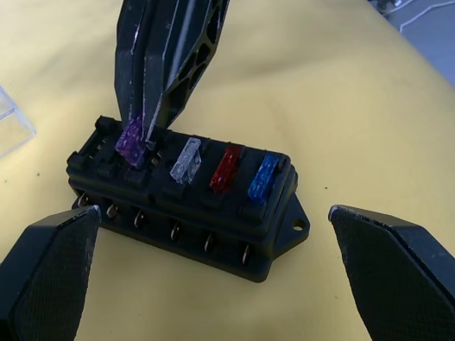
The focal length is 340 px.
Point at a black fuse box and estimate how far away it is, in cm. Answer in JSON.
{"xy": [233, 235], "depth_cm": 12.7}
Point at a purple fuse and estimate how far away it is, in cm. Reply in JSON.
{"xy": [129, 146], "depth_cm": 12.6}
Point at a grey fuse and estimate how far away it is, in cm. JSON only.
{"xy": [189, 160], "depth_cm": 13.2}
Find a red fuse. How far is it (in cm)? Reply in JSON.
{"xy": [226, 172], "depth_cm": 13.0}
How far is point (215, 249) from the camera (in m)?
0.141
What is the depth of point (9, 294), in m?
0.059
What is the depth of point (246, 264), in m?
0.135
